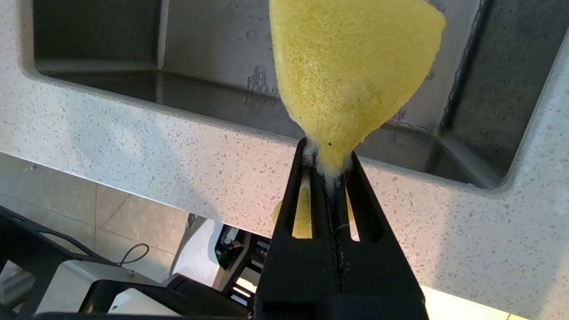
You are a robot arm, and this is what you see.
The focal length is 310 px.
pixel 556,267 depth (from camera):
25.7 cm
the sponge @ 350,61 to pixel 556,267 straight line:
29.4 cm
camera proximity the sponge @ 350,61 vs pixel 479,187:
the sponge @ 350,61
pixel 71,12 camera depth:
38.4 cm
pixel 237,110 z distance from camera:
36.5 cm
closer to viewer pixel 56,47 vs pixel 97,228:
pixel 56,47
